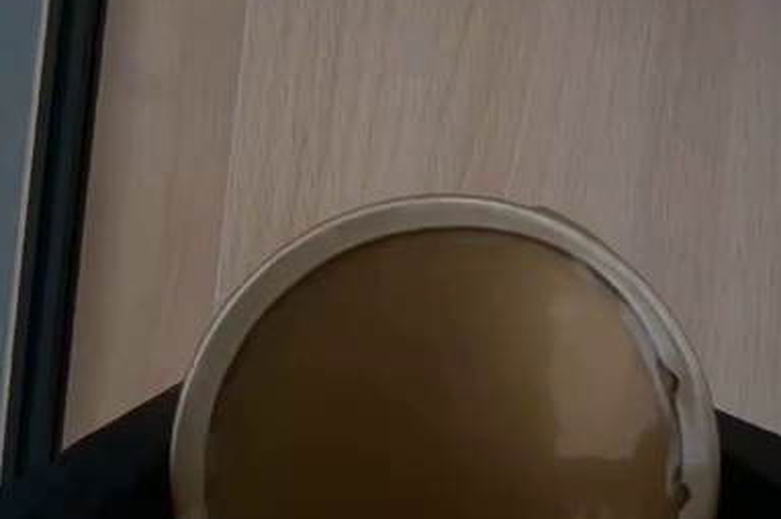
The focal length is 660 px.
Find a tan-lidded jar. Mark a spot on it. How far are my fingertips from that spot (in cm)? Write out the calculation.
Where the fingertips would meet: at (424, 399), depth ≈ 11.0 cm
Tan-lidded jar: at (444, 423), depth ≈ 7.2 cm
Ahead = object depth − fingertip depth = 7.2 − 11.0 = -3.8 cm
Right of the fingertips ≈ -0.1 cm
Down from the fingertips ≈ -0.4 cm
Straight-line distance = √(ahead² + right² + down²) = √((-3.8)² + (-0.1)² + (-0.4)²) = 3.8 cm
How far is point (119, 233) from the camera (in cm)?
31.3
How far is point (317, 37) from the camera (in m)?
0.17
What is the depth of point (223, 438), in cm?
7.3
